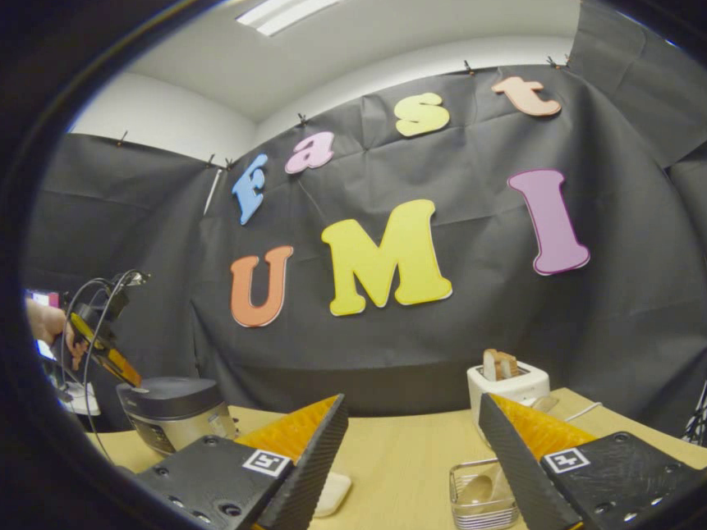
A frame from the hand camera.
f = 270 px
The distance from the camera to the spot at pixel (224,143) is 191.5 cm.
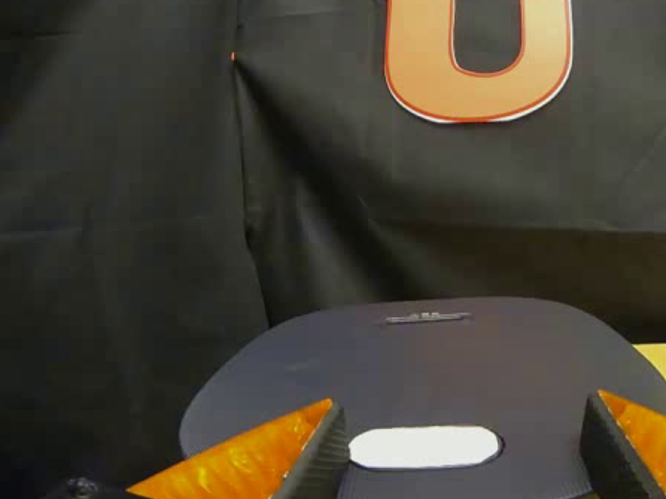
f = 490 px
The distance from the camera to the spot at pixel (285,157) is 77.0 cm.
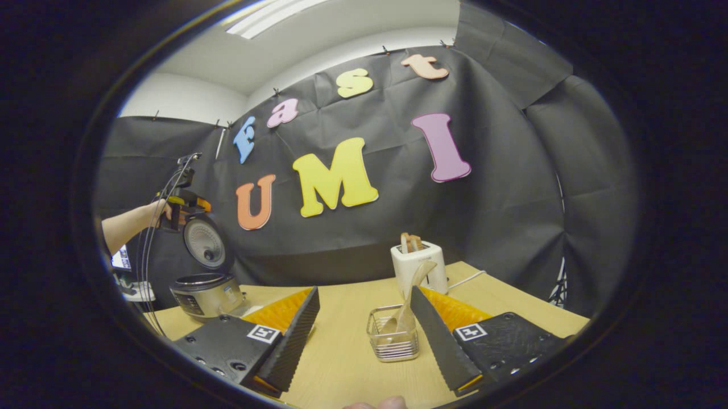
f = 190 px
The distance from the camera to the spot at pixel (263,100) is 101.4 cm.
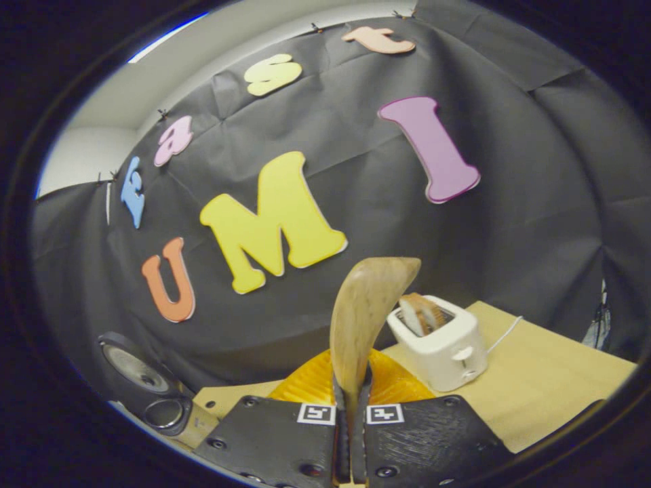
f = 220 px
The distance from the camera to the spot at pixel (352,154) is 48.8 cm.
